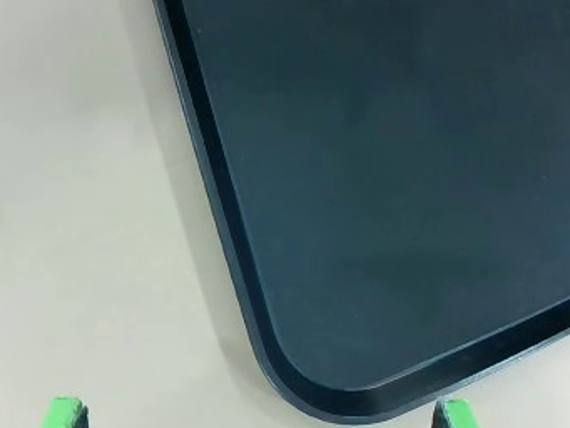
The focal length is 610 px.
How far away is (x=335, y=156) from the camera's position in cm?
28.3

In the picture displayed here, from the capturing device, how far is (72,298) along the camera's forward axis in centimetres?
25.3

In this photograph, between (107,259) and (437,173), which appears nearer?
(107,259)

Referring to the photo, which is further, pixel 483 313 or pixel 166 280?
pixel 483 313

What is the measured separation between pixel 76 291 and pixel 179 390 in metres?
0.07

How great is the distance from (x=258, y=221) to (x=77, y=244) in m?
0.08

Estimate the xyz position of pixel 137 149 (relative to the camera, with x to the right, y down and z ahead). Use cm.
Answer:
(-6.5, -2.9, 26.1)

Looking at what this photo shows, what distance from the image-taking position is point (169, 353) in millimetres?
266

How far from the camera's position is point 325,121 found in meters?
0.28

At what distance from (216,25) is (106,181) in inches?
3.41

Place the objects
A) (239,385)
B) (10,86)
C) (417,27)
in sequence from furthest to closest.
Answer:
(417,27) > (239,385) > (10,86)

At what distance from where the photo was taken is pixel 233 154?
26.9 cm

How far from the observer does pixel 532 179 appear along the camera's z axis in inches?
12.45

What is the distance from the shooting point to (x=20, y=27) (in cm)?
24.4

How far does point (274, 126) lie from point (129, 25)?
0.267 feet

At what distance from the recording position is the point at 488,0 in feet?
1.01

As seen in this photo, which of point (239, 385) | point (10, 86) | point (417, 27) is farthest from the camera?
point (417, 27)

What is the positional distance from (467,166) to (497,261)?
5.4 cm

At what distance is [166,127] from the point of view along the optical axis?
264 millimetres

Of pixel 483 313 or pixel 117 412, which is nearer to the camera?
pixel 117 412

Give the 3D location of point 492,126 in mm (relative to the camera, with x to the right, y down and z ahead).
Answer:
(111, -48, 308)

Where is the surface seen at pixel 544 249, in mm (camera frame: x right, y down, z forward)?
(147, 19, 319)

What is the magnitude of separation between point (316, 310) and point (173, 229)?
7.7 centimetres
